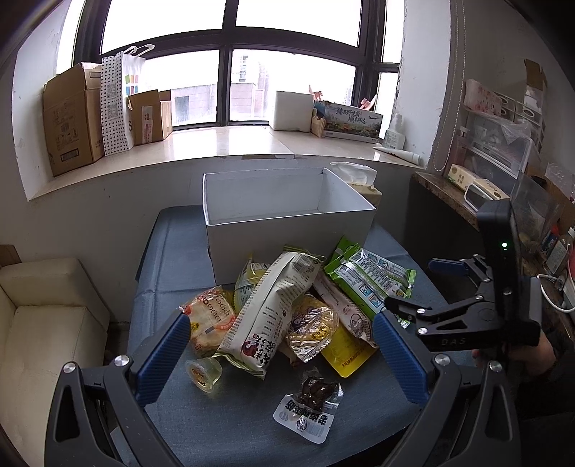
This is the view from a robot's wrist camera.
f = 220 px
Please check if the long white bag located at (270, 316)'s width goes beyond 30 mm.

Yes

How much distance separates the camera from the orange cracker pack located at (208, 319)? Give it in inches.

Somewhere near 10.6 in.

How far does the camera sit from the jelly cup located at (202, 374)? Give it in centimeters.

Estimated at 21.0 cm.

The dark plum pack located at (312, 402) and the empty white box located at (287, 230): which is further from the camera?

My answer is the empty white box.

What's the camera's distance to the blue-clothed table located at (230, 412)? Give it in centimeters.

The blue-clothed table located at (230, 412) sits about 20.5 cm away.

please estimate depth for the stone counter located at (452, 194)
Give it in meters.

It's 0.566 m away.

